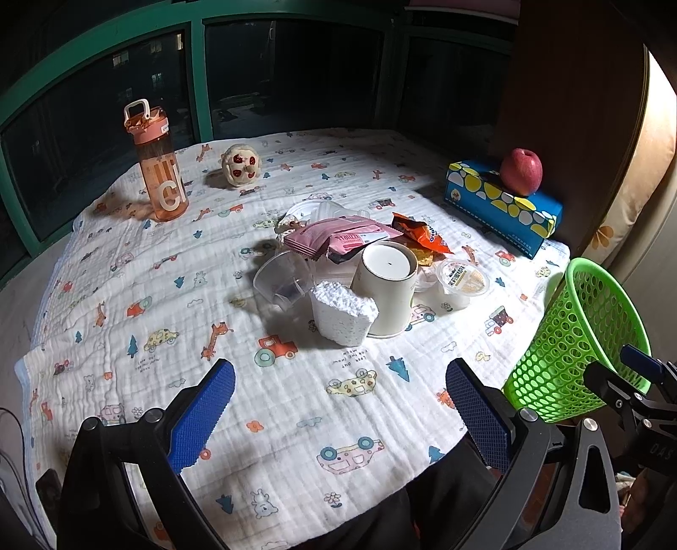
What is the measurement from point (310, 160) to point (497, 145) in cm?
45.4

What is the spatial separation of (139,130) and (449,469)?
0.665m

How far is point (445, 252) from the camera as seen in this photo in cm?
34.1

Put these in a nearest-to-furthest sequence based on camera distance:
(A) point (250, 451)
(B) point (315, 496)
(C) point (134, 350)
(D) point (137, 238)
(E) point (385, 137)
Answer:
(B) point (315, 496) → (A) point (250, 451) → (C) point (134, 350) → (D) point (137, 238) → (E) point (385, 137)

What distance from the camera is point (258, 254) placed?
0.350 m

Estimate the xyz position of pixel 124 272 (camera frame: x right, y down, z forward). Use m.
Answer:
(-0.341, -0.025, 0.312)

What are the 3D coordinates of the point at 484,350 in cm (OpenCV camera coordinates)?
(16.8, 7.1, 26.0)

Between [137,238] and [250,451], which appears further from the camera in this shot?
[137,238]

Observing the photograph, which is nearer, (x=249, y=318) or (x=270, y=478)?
(x=270, y=478)

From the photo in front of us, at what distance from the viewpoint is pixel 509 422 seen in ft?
0.201

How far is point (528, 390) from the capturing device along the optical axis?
0.342 meters

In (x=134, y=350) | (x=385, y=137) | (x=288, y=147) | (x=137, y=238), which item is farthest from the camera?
(x=385, y=137)

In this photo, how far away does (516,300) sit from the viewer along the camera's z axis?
30.9 cm

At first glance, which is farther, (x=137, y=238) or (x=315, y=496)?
(x=137, y=238)

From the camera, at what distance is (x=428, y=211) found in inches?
17.74

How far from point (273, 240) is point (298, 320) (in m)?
0.147

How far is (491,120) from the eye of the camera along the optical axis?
514 mm

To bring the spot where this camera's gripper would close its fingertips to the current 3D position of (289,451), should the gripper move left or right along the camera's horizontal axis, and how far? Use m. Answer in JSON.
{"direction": "left", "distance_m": 0.041}

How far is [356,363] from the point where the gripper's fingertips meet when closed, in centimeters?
13.0

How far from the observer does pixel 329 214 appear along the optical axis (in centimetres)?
34.8

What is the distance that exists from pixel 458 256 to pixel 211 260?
367mm

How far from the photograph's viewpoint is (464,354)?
0.257m

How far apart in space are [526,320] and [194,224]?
1.737 feet

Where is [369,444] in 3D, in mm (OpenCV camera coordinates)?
(27, 135, 195)

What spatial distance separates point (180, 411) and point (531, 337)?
0.364m

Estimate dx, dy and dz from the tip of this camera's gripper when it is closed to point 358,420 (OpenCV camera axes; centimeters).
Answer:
(1.8, 8.3, 8.0)

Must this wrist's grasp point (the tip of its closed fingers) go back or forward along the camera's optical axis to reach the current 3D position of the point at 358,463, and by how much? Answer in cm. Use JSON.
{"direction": "forward", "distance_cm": 5.2}
